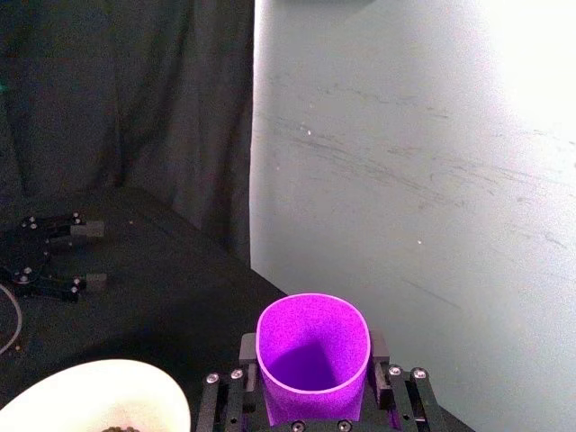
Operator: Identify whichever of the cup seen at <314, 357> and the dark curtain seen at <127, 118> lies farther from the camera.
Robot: the dark curtain
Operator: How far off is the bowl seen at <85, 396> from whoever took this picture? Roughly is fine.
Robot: approximately 0.29 meters
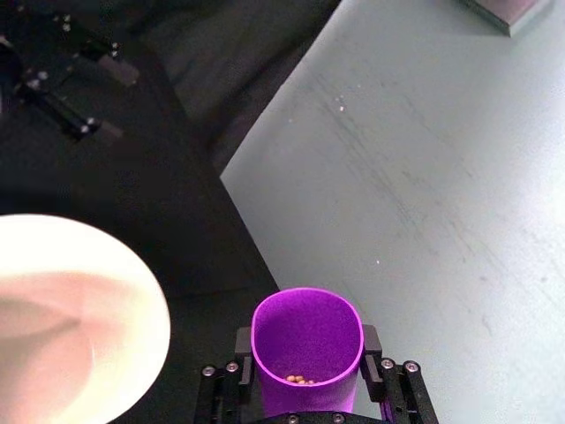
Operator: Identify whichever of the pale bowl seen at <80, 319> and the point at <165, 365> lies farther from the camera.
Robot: the point at <165, 365>
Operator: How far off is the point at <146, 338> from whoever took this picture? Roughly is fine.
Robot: approximately 0.23 meters
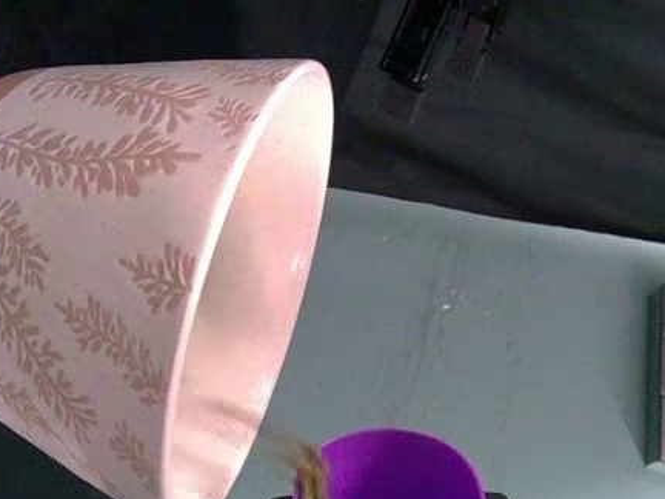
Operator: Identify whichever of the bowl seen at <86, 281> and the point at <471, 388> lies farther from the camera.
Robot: the point at <471, 388>
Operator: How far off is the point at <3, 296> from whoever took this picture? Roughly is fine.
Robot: approximately 0.13 meters
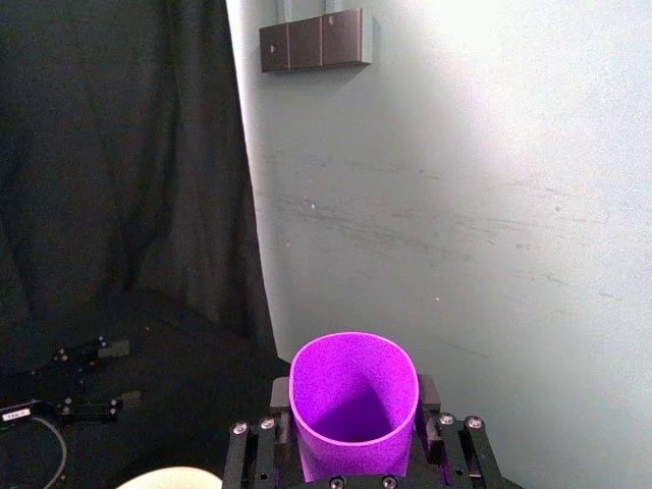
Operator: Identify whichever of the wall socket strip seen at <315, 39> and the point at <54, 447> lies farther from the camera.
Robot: the wall socket strip seen at <315, 39>
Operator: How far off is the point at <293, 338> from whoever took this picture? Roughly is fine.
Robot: approximately 1.11 meters
